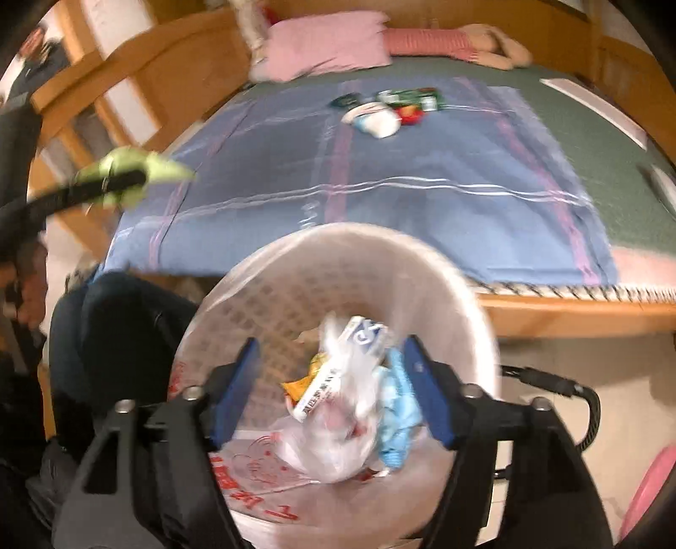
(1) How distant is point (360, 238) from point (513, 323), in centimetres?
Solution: 21.8 centimetres
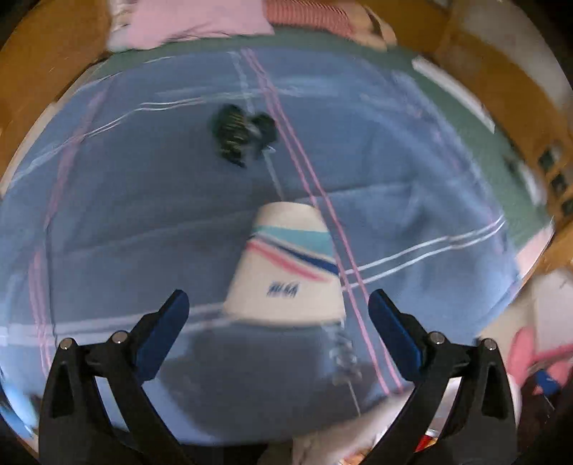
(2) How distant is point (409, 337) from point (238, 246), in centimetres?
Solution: 15.4 centimetres
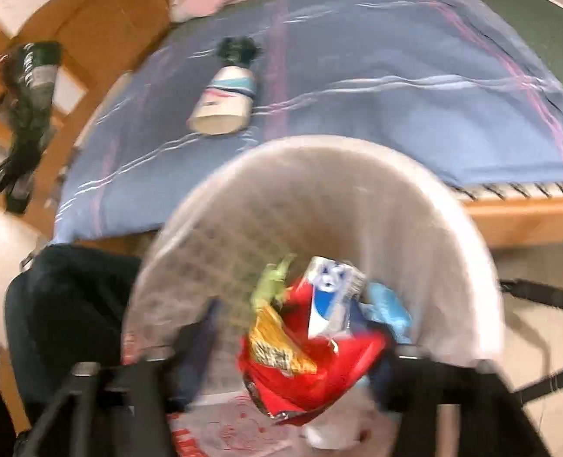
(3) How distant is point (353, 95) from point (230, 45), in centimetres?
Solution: 23.6 centimetres
